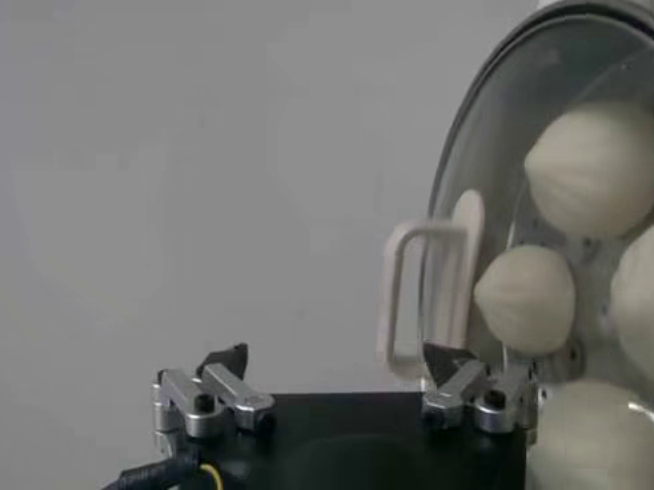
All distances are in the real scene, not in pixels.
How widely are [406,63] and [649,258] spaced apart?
415 mm

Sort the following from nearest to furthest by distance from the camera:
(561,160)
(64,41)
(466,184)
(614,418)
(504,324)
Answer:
(614,418)
(561,160)
(504,324)
(466,184)
(64,41)

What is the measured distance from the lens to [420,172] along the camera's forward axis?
1.779 ft

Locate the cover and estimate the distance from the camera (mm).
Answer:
[482, 160], 318 mm

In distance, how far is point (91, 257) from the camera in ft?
1.708

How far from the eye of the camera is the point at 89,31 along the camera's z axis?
0.505m

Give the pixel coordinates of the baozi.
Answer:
(596,151)

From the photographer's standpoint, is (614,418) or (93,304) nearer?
(614,418)

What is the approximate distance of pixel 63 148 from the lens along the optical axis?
0.511 m

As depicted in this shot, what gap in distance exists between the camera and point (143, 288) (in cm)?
52.6

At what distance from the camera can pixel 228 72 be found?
1.698 feet

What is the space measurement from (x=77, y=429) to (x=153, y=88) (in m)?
0.425

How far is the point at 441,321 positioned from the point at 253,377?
285 mm

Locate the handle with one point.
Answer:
(392, 300)

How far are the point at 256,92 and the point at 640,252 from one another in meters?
0.444

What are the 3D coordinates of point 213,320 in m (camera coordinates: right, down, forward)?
(-0.139, 0.092, 0.532)

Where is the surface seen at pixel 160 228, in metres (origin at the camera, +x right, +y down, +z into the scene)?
(-0.203, -0.020, 0.525)

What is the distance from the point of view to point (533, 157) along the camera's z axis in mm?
257

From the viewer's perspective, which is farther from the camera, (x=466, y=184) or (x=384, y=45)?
(x=384, y=45)

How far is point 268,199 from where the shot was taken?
1.760ft
